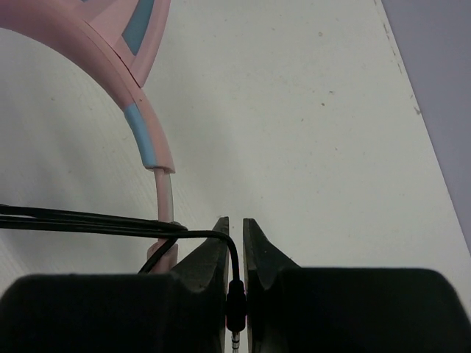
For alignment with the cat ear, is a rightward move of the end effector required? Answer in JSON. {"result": false}
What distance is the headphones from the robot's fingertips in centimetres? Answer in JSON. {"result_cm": 9.7}
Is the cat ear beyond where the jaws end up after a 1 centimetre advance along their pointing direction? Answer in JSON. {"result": true}
